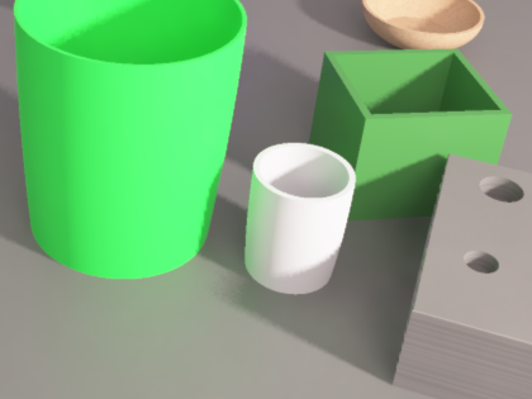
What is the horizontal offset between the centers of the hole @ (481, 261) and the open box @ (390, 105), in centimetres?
12.0
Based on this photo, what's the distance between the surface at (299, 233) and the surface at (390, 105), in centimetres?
14.7
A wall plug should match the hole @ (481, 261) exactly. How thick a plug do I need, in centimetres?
1.5
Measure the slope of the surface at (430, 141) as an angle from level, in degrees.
90
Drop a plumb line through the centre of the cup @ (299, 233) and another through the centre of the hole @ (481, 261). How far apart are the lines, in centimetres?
8.5
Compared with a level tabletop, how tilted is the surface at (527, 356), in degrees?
90
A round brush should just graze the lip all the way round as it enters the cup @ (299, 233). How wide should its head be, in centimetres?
4.1
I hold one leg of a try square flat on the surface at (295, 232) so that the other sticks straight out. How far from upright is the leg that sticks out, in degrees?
89
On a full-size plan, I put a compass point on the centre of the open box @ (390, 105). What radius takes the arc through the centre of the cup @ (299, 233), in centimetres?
10.1
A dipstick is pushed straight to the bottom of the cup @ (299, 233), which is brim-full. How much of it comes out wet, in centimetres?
5.3
